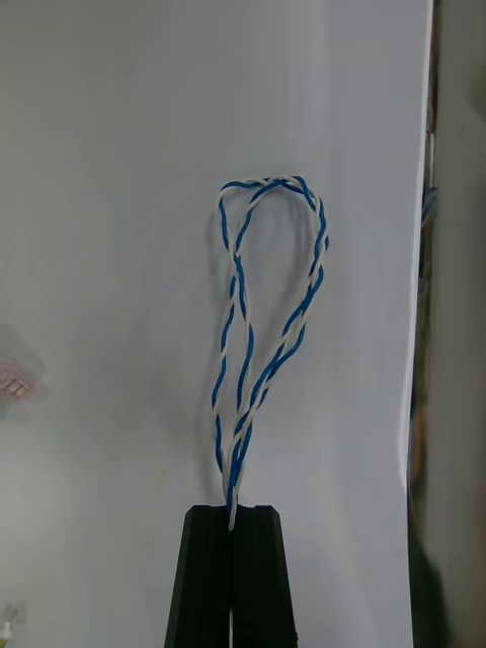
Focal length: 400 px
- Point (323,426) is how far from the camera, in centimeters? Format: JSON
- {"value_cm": 12.5}
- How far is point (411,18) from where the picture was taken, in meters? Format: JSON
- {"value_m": 0.105}
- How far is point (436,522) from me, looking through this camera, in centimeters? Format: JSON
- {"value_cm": 12.7}
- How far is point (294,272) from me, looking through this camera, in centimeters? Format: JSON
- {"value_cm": 11.6}
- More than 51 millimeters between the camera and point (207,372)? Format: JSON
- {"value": true}
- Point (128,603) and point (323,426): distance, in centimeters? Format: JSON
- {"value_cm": 8.8}
